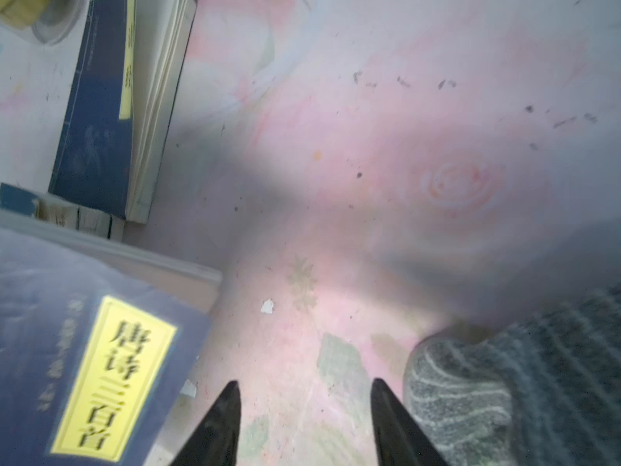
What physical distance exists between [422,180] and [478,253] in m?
0.049

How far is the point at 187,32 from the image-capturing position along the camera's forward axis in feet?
0.746

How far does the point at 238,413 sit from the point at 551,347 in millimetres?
154

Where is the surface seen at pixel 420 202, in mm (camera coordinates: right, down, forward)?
(66, -17, 163)

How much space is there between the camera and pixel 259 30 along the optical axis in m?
0.208

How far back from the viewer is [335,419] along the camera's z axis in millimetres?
166

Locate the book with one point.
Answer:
[24,342]

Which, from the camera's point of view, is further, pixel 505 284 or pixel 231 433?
pixel 505 284

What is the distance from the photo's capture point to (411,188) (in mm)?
165

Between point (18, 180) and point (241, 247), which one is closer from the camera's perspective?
point (241, 247)

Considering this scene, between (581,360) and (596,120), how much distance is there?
0.366ft

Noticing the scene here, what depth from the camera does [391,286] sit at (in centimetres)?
16.3

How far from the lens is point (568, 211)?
14.2 centimetres

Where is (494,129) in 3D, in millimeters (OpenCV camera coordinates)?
(103, -54, 155)

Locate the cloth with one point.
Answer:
[527,383]

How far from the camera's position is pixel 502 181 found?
0.496 feet

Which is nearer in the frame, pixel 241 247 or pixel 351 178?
pixel 351 178

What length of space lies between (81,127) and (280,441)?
0.309m

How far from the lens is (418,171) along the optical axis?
0.539 ft
